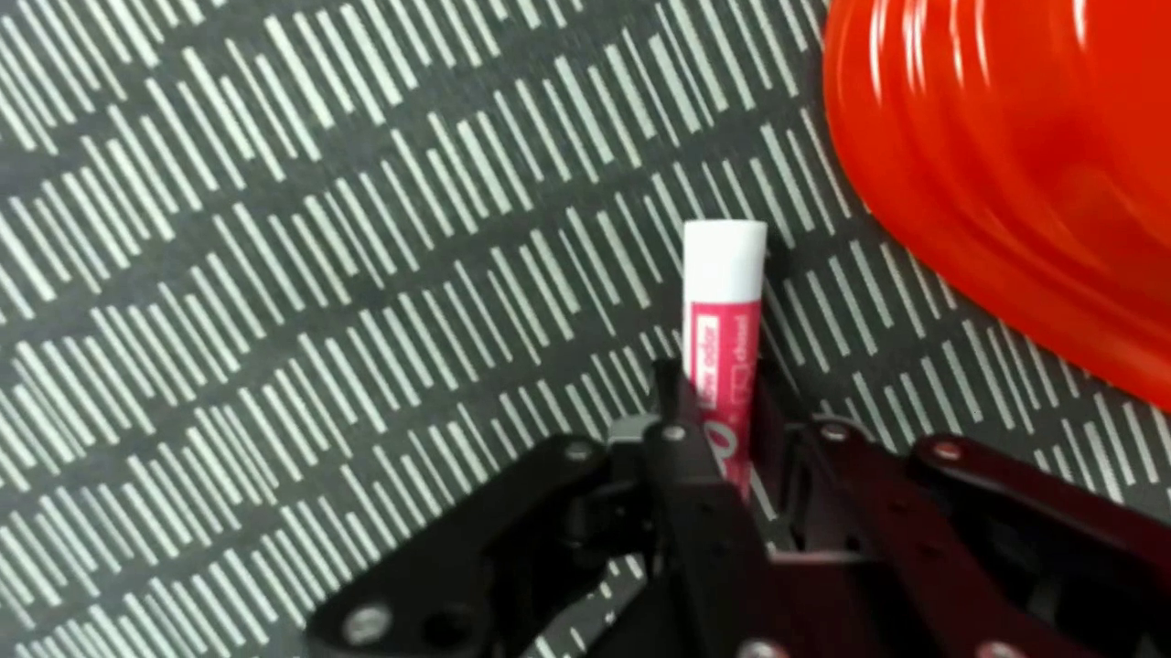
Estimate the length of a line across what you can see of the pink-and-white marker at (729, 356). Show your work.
True size ≈ 1.6 cm
Edge pixels: (683, 354), (755, 358)
Size in the image = √((755 - 683)² + (358 - 354)²) = 72 px
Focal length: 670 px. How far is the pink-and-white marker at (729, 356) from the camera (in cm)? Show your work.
Distance = focal length · true size / size in the image = 670 · 1.6 / 72 = 14.9 cm
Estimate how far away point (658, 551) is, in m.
0.106
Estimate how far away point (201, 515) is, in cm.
17.8
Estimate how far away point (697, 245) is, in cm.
14.5
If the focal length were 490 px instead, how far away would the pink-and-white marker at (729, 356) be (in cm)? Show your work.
Distance = focal length · true size / size in the image = 490 · 1.6 / 72 = 10.9 cm
